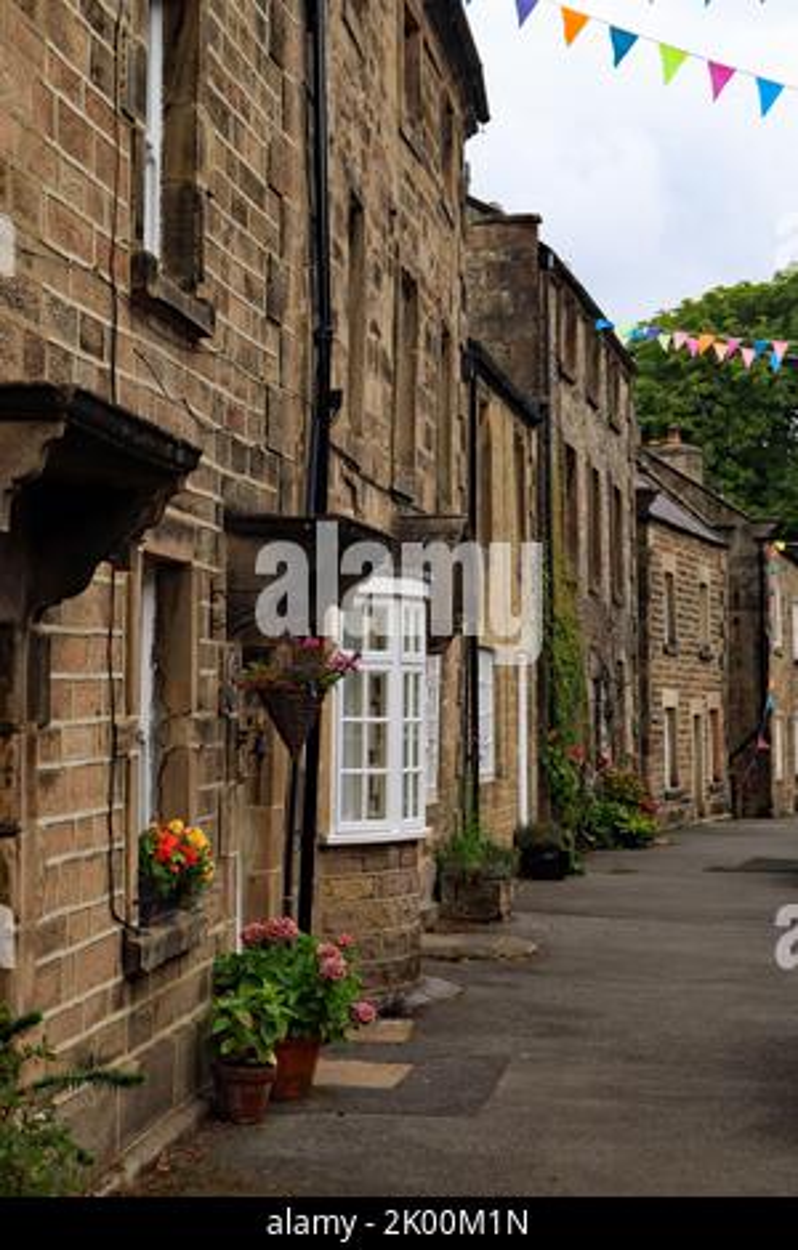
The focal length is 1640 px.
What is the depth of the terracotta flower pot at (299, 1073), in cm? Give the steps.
Endpoints: (301, 1036), (292, 1102)
Actual size ≈ 35.4 cm
Size in the image = √((301 − 292)² + (1102 − 1036)²) = 67 px
Distance from the camera = focal length × actual size ÷ size in the image = 1640 × 35.4 ÷ 67 = 866.5 cm
